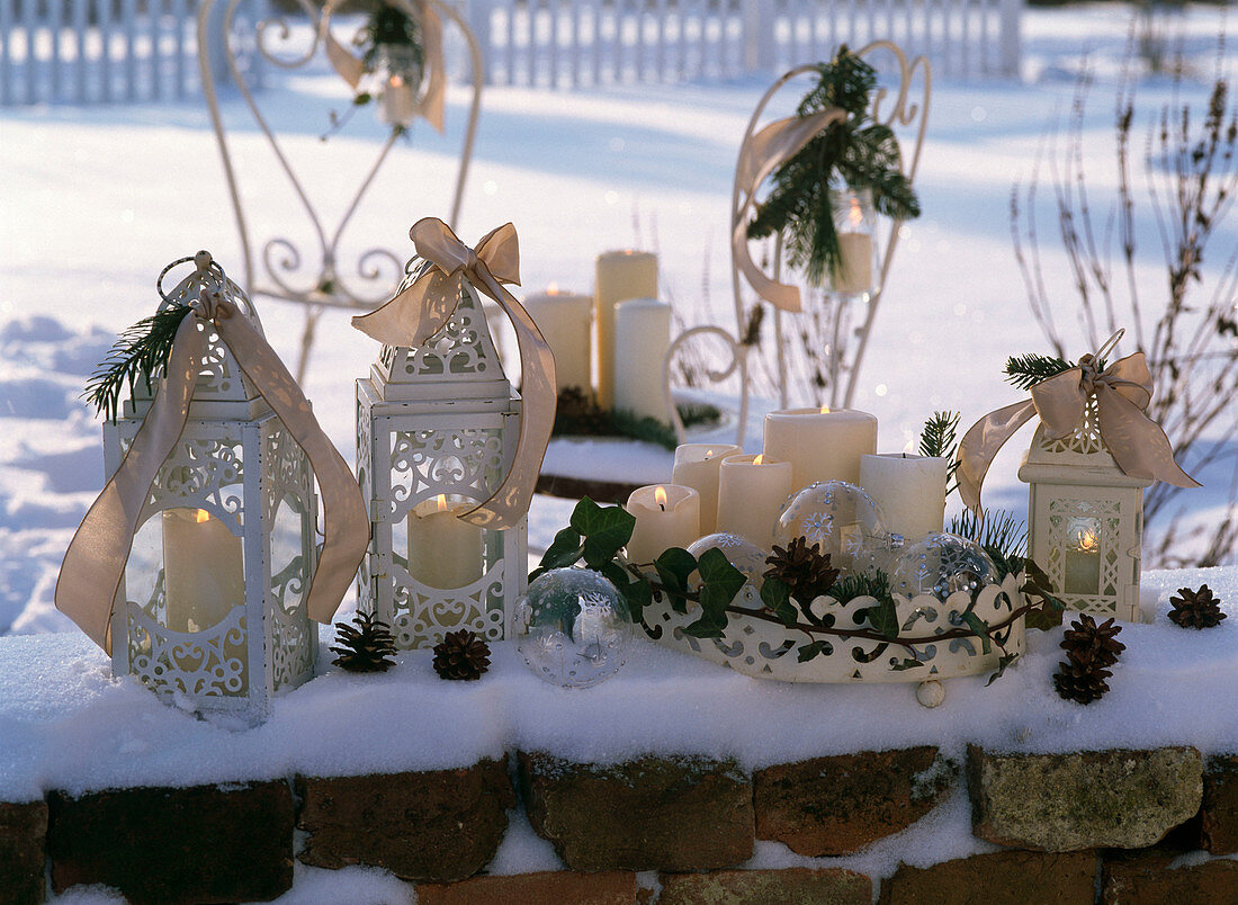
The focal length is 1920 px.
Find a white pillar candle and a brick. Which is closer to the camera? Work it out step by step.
White pillar candle: at (609, 295), depth ≈ 255.8 cm
Brick: at (1082, 796), depth ≈ 168.8 cm
Depths: 168.8 < 255.8
Closer to the camera: brick
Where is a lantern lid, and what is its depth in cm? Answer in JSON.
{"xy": [215, 356], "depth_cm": 160.4}
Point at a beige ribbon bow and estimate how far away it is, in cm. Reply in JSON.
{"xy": [163, 435], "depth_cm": 158.3}
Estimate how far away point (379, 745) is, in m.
1.64
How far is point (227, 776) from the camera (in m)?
1.62
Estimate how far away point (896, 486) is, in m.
1.75
